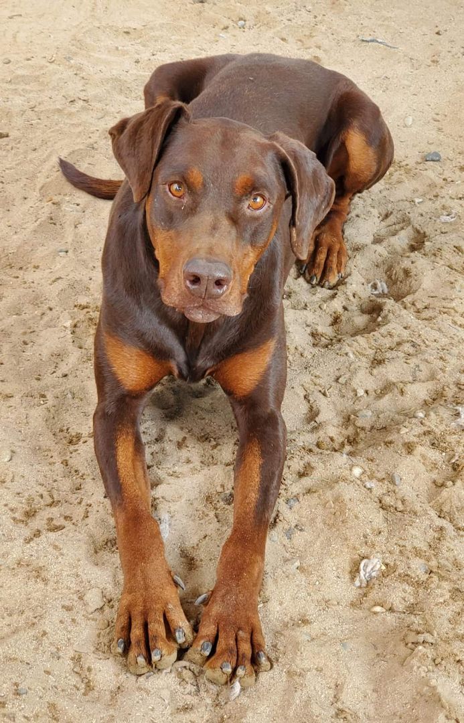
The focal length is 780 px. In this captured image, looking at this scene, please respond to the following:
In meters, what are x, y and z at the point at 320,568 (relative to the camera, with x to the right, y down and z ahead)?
(0.34, 0.80, 3.00)

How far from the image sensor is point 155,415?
369 centimetres

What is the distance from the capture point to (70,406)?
3719 mm

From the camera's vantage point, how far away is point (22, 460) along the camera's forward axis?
3.34m

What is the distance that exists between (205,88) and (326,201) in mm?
1809

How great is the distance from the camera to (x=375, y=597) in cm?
289

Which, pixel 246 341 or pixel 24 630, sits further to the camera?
pixel 246 341

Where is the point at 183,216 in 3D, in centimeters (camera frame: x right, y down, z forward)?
(-18, -54, 288)

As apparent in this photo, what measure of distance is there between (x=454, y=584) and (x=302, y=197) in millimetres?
1625

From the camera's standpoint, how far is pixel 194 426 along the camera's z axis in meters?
3.66

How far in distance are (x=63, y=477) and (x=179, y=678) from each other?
1088mm

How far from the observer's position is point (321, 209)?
10.8ft

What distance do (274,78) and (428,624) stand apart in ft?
10.1

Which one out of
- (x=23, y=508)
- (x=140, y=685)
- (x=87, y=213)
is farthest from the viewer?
(x=87, y=213)

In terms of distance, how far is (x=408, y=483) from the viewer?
3.36m

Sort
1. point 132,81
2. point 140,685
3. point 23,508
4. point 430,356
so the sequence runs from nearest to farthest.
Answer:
1. point 140,685
2. point 23,508
3. point 430,356
4. point 132,81

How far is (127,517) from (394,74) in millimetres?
5722

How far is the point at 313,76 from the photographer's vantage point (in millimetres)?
4676

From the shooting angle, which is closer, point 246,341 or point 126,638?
point 126,638

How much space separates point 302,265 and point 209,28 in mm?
3735

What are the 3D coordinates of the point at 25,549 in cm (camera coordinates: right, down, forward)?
(-77, 70, 291)

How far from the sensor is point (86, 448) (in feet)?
11.4

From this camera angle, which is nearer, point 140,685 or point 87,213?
point 140,685
